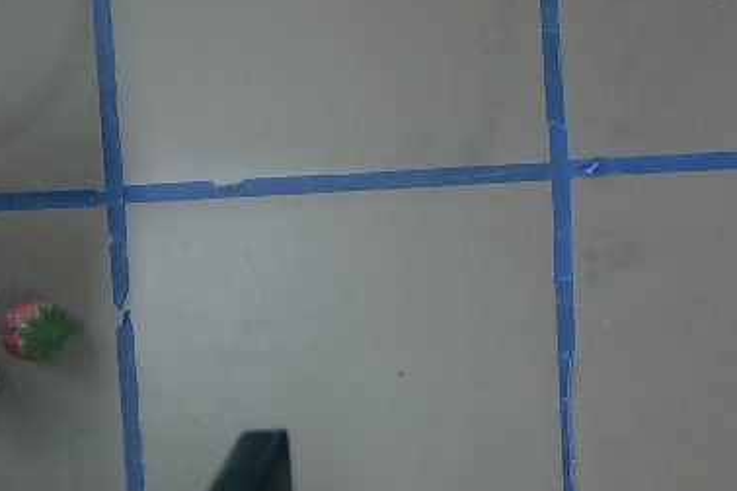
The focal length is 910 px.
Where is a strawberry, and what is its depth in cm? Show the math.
Pixel: (36, 326)
Edge pixels: (36, 301), (36, 359)
Size in the image = 359 - 301 = 58 px
Real size ≈ 3.0 cm
Depth = focal length · real size / size in the image = 910 · 3.0 / 58 = 47.1 cm
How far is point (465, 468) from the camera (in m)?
0.502
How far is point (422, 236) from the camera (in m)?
0.494
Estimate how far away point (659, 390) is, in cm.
50.0
